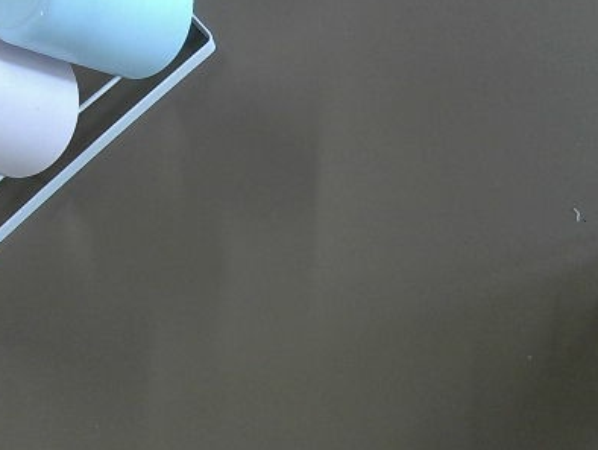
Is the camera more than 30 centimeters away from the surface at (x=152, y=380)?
Yes

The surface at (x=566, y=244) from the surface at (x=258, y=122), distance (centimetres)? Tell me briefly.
Estimated: 20.2 centimeters.

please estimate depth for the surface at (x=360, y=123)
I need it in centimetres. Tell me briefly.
About 44.5 centimeters from the camera.

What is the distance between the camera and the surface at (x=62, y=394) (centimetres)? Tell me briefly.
It's about 42.4 centimeters away.

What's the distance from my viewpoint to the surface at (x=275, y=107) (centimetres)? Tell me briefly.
That's 44.9 centimeters.

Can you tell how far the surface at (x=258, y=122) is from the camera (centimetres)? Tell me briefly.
Maybe 44.7 centimeters.

